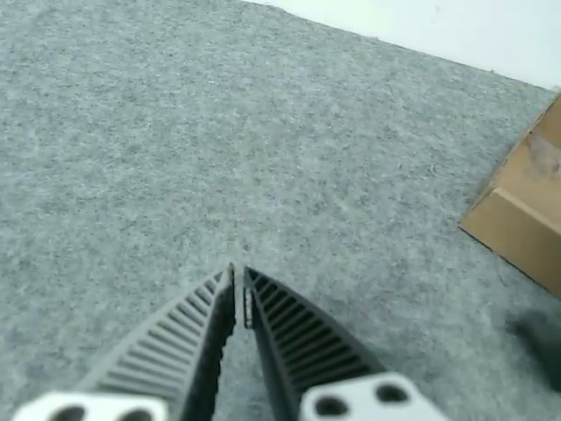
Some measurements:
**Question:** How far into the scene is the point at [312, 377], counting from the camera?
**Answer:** Roughly 8.2 centimeters

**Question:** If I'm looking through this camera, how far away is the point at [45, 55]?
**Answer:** Roughly 23.6 centimeters

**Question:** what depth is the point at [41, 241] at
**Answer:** Roughly 18.5 centimeters

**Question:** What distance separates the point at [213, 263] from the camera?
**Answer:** Roughly 19.5 centimeters

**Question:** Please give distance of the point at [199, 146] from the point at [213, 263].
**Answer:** Roughly 7.4 centimeters

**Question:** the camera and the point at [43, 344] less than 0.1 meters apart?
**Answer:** No

